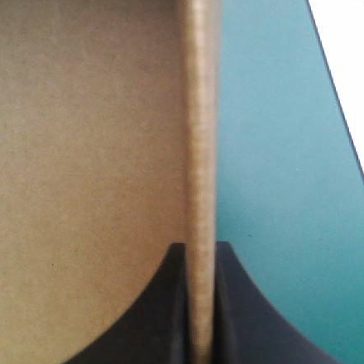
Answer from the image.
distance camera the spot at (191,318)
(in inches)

approximately 3.3 in

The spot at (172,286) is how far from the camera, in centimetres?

approximately 9.3 cm

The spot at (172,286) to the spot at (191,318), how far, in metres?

approximately 0.010 m

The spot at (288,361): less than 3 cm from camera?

no

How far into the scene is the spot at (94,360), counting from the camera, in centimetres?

approximately 6.6 cm

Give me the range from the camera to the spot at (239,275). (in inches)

approximately 3.9 in

